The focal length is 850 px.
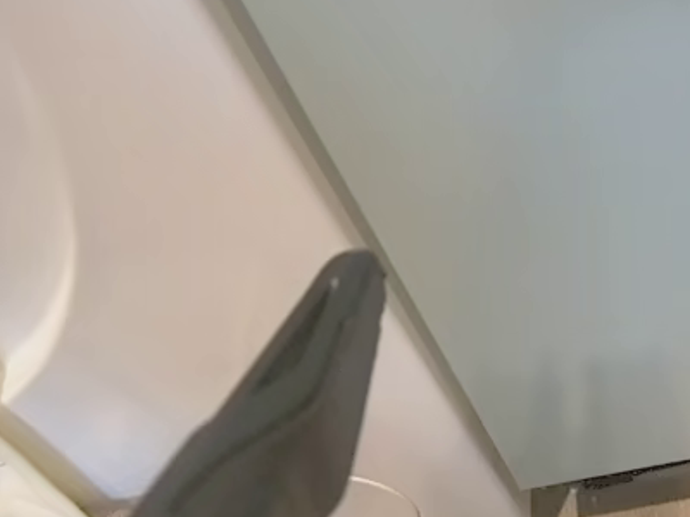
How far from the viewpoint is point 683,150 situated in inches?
11.85

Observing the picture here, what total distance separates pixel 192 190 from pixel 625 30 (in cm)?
17.7

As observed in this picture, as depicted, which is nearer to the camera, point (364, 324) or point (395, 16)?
point (364, 324)

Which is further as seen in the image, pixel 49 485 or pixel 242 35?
pixel 49 485

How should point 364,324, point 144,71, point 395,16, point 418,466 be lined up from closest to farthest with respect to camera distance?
point 364,324 < point 395,16 < point 144,71 < point 418,466

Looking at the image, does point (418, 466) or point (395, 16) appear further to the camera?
point (418, 466)

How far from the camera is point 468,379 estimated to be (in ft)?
1.374

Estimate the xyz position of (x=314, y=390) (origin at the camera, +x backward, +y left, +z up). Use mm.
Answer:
(-87, 2, -13)

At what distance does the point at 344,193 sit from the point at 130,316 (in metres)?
0.120

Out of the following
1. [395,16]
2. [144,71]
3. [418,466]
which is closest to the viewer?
[395,16]

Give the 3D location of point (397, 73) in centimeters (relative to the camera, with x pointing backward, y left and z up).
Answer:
(-29.3, -1.8, 6.4)

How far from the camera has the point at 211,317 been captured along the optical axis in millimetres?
405

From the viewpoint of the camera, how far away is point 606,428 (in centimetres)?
43.8

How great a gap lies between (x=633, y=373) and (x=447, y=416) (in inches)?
3.93

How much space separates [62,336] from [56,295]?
2.3 cm

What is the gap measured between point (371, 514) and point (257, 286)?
0.208 meters

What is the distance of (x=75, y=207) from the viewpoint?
1.190ft

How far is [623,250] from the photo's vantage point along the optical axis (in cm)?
34.4

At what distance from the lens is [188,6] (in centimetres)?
28.7

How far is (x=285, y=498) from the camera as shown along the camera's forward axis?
8.3 centimetres

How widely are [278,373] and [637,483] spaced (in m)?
0.519

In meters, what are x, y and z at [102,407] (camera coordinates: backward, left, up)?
(-0.465, 0.115, -0.073)

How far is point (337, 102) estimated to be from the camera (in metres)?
0.305
